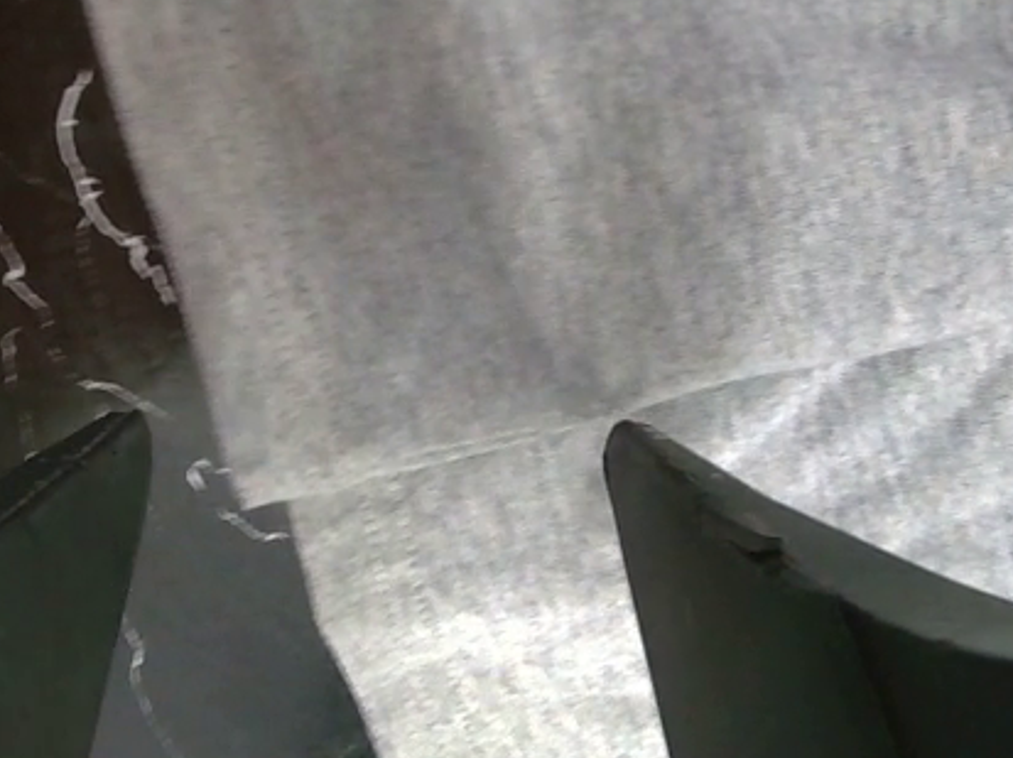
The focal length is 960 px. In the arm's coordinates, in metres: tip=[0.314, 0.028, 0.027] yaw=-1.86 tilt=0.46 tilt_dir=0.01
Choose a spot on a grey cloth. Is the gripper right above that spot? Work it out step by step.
Grey cloth: at (580, 74)
Going straight down, the gripper lands at: (396, 387)
Gap right in the image ≈ 0.026 m
Gap up in the image ≈ 0.055 m
Image right, in the arm's axes = (cos(yaw), sin(yaw)) = (cos(-1.86), sin(-1.86)) = (-0.285, -0.958)
Image up, in the arm's axes = (-sin(yaw), cos(yaw)) = (0.958, -0.285)
Move = gap right * image right + gap up * image up = 0.026 * (-0.285, -0.958) + 0.055 * (0.958, -0.285) = (0.045, -0.041) m
Goal = tip + move = (0.314, 0.028) + (0.045, -0.041) = (0.359, -0.013) m
Length of the move = sqrt(0.045^2 + (-0.041)^2) = 0.061 m
Lined up (within 0.02 m)? 0.061 >= 0.02, so no
